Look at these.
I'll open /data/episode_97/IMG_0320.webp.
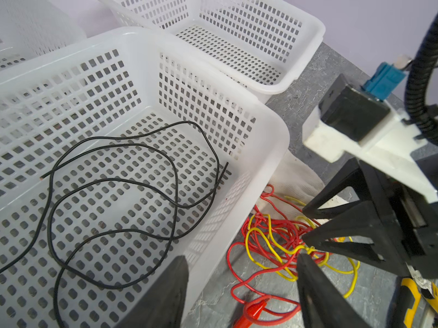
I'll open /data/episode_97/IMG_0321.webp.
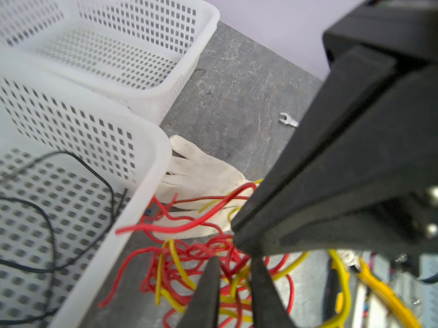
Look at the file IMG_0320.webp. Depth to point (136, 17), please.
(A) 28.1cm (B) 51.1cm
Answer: A
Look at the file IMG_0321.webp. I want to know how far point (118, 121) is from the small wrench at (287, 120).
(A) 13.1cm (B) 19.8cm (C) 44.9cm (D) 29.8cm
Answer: D
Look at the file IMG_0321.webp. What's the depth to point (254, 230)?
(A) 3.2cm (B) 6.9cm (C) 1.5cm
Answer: B
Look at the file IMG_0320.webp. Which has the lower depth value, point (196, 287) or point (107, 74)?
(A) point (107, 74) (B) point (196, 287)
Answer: B
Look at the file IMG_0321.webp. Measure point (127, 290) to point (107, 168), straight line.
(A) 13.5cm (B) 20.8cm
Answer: A
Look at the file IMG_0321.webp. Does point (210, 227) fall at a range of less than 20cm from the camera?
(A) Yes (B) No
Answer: B
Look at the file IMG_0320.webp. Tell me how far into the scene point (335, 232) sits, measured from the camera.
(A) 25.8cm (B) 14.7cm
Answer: B
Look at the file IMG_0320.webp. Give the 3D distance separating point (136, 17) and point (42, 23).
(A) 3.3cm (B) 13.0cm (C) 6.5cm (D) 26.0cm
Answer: B
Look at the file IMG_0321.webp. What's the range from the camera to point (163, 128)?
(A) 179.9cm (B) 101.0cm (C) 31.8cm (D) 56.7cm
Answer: C
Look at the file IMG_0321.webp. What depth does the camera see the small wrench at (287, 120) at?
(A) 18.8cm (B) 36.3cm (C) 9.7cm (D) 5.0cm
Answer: B
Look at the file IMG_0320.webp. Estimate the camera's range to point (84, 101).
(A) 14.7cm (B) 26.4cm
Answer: B
